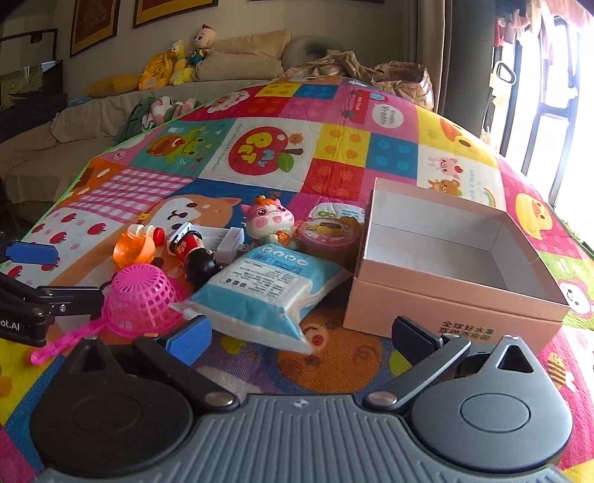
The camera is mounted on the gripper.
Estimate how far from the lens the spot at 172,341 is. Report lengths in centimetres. 9.2cm
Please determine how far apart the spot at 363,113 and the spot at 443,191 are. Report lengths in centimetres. 23.9cm
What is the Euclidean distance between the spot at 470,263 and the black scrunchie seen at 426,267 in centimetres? no black scrunchie in this image
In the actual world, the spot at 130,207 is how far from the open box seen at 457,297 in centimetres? 43.2cm
